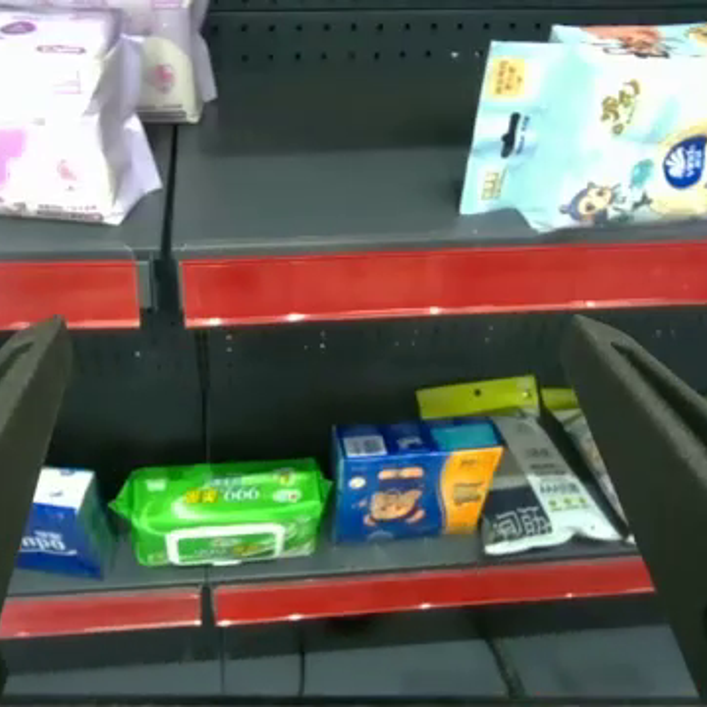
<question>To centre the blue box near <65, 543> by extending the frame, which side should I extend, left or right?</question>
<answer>left</answer>
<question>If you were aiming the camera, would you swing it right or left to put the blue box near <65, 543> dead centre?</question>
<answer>left</answer>
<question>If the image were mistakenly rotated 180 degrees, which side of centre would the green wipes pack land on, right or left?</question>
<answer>right</answer>
